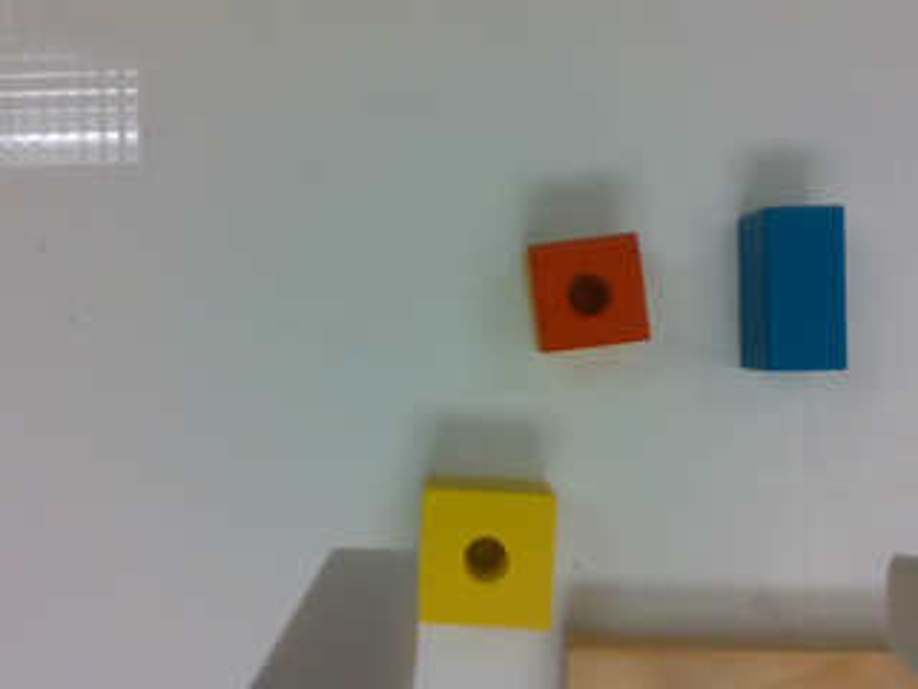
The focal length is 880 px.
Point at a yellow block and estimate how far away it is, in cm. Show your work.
Location: (489, 526)
Endpoints: (483, 625), (491, 479)
Span in the image = sqrt((491 - 483)**2 + (625 - 479)**2) = 146 px
Physical span ~ 5.3 cm
Distance = focal length * physical span / span in the image = 880 * 5.3 / 146 = 31.9 cm
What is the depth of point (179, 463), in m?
0.352
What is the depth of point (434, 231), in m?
0.349
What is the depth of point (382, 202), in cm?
34.8
